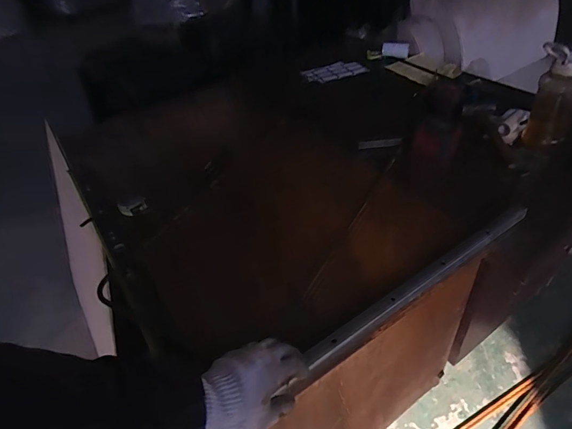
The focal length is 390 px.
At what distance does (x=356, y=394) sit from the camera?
79.5 cm

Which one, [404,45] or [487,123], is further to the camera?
[404,45]

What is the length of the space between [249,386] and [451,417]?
1049 mm

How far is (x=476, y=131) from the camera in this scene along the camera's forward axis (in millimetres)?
1047

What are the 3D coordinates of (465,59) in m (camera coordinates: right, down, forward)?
(0.742, -0.637, 1.573)

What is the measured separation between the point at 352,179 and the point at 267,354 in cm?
66.6

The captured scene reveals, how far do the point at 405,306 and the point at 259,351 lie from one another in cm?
28.9

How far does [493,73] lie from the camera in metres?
1.693

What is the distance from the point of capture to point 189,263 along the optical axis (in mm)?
860

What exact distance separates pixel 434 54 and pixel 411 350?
1.229 meters

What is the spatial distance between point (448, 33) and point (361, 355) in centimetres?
142.3

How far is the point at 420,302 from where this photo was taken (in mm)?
683

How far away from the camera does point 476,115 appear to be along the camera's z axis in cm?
111.7

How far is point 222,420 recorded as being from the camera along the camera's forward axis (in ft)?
1.457

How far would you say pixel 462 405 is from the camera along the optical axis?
1225 mm

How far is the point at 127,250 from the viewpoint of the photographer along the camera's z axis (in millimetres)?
854

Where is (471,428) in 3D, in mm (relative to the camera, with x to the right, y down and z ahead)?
(594, 685, 1168)

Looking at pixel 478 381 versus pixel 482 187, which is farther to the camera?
pixel 478 381

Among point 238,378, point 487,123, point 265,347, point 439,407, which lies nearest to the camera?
point 238,378

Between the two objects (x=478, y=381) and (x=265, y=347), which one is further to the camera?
(x=478, y=381)

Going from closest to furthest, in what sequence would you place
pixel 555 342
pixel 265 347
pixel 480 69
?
pixel 265 347, pixel 555 342, pixel 480 69

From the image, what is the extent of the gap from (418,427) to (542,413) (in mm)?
416

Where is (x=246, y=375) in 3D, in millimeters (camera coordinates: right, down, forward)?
(-48, 197, 468)
